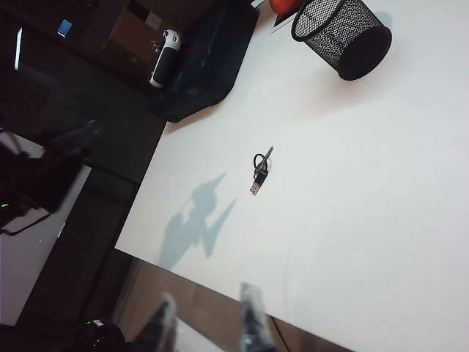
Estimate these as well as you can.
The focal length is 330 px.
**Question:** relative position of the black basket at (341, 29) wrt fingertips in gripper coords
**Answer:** Right 12 cm / up 2 cm / forward 38 cm

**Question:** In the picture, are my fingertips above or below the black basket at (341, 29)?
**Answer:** Below

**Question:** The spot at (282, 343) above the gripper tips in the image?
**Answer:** No

